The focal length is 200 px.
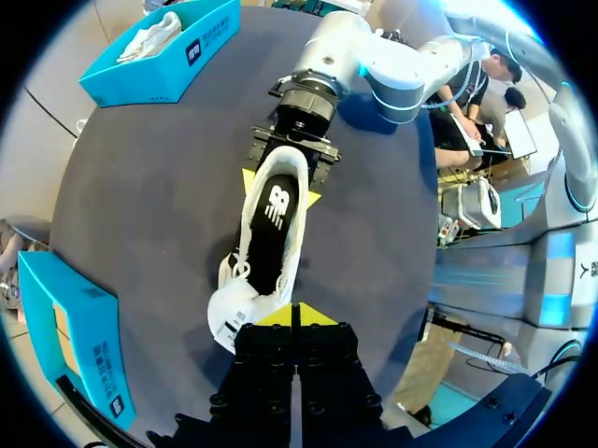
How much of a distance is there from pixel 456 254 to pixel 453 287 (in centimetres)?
12.7

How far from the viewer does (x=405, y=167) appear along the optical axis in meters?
0.386

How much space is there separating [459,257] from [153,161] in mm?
921

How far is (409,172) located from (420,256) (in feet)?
0.626

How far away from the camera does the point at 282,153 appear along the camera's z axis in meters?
0.210

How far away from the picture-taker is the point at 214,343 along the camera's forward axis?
270mm

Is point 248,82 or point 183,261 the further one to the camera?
point 248,82

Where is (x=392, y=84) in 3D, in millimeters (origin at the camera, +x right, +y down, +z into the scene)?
(146, -221, 216)

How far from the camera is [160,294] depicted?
0.260 m

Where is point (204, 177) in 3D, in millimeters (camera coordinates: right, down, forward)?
(-156, -85, 298)

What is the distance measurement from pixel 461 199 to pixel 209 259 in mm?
1719

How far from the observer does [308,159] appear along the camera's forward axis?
0.279 meters

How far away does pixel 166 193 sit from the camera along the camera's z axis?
28.1 cm

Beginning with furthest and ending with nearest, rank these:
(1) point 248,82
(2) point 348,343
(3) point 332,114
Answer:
(1) point 248,82 → (3) point 332,114 → (2) point 348,343

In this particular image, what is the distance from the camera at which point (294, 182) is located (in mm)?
283

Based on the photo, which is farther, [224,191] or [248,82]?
[248,82]

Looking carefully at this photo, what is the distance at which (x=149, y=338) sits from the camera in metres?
0.241
